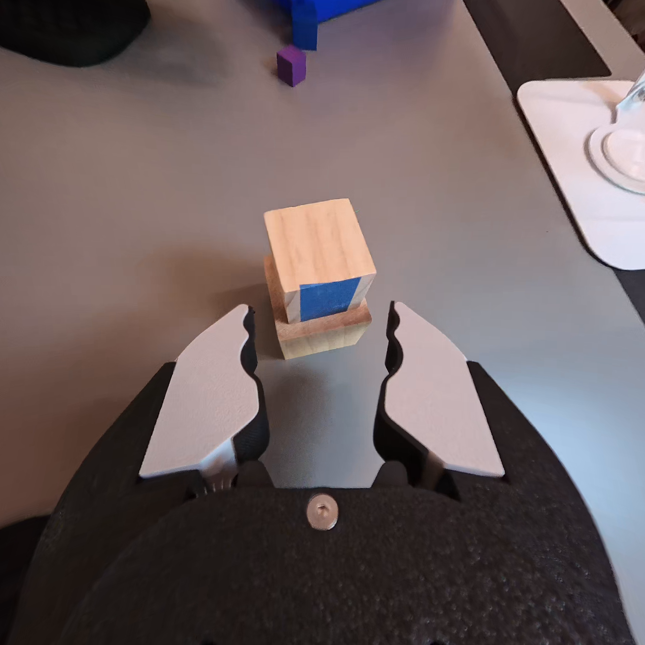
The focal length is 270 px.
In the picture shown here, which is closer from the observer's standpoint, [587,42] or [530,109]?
[530,109]

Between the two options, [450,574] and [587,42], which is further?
[587,42]

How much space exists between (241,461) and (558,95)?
44.2 centimetres

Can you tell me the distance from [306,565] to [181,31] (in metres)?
0.446

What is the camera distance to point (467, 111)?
0.275 metres

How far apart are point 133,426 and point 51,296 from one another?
188 mm

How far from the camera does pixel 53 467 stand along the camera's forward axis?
0.156 metres

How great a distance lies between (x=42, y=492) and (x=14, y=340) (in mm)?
98

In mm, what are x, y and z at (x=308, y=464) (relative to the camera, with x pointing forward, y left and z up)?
(165, 8, -87)

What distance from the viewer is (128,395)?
0.171 m

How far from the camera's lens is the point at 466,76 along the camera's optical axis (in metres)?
0.292

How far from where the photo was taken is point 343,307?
0.452 feet

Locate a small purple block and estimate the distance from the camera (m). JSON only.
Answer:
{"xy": [291, 66], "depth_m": 0.252}

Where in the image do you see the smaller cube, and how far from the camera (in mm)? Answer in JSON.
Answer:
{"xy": [315, 244], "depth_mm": 113}

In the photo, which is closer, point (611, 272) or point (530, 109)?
point (611, 272)

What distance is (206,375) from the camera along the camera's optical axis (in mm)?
85

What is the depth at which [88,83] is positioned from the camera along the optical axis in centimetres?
25.2

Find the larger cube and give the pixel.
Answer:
(323, 340)

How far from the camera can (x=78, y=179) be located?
21.9cm

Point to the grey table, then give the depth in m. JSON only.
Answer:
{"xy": [139, 209], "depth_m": 0.214}

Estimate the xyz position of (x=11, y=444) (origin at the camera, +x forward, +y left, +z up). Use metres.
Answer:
(0.158, 0.182, -0.071)
